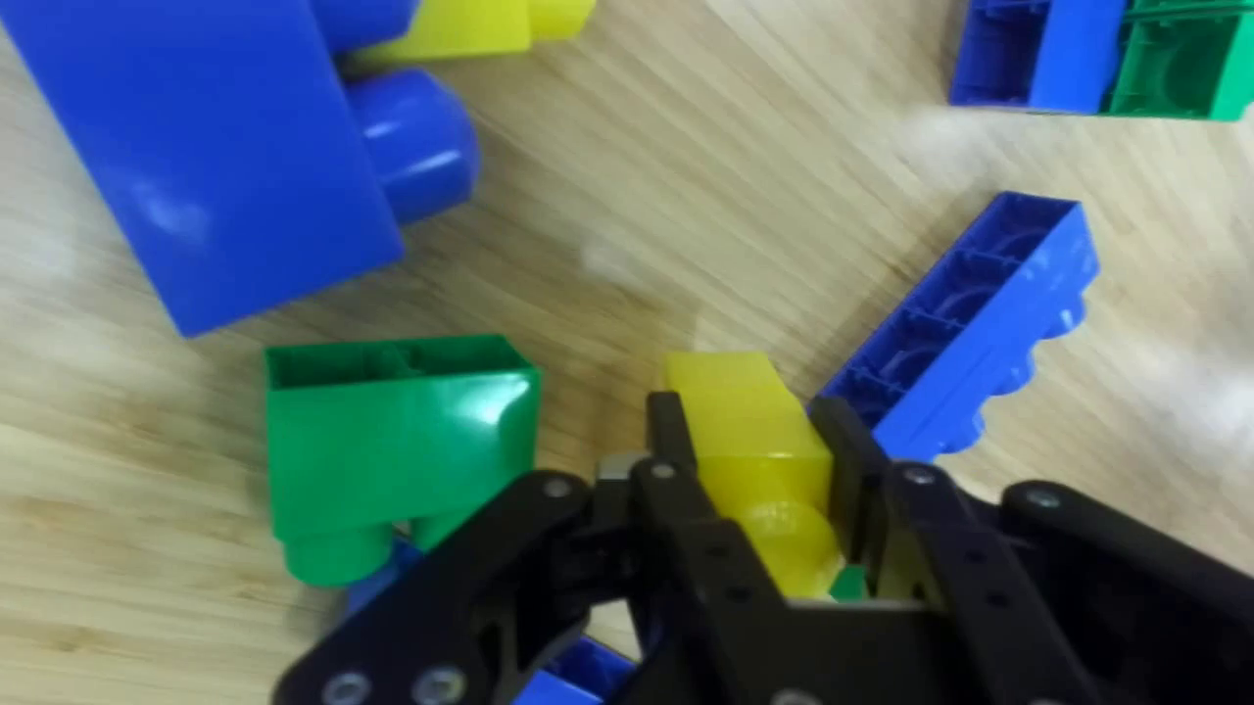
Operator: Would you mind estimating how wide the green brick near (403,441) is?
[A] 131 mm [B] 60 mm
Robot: [B]
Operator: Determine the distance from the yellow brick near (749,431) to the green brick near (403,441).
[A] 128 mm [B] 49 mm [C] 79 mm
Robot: [C]
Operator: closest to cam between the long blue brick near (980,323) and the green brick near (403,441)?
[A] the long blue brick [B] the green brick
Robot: [B]
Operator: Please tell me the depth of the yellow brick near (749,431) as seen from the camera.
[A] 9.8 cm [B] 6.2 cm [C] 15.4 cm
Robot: [C]
